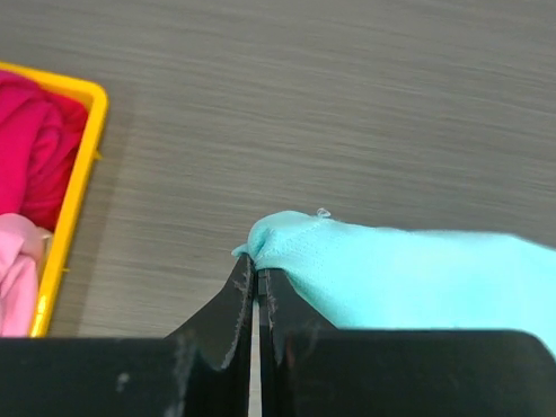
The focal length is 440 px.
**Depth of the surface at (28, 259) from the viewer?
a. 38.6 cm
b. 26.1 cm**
a

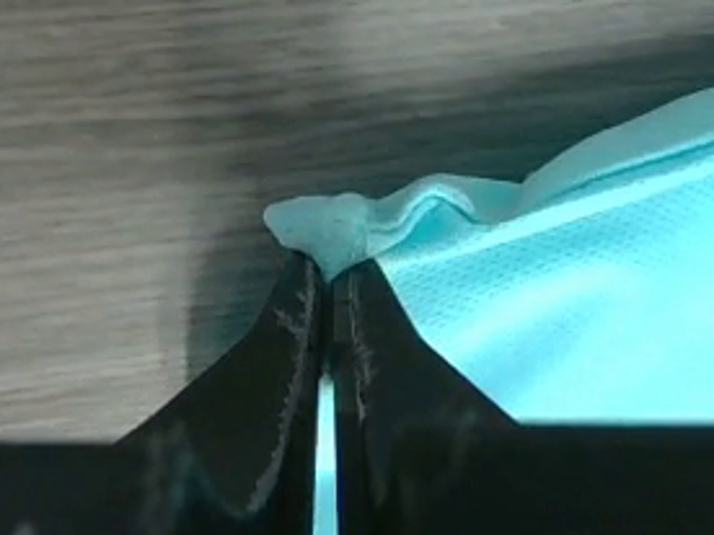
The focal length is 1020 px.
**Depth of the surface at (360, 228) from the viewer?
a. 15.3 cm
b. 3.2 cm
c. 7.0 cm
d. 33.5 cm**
a

